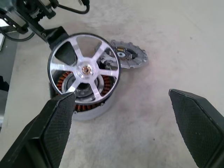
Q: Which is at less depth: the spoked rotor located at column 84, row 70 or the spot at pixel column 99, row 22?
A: the spoked rotor located at column 84, row 70
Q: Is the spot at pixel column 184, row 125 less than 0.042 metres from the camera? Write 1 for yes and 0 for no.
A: 0
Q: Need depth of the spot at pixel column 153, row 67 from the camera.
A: about 23.9 centimetres
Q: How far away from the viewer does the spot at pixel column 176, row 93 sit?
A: about 9.2 centimetres
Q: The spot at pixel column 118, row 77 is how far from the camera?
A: about 18.5 centimetres
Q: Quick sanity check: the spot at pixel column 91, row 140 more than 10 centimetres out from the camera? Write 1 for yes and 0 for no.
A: 1
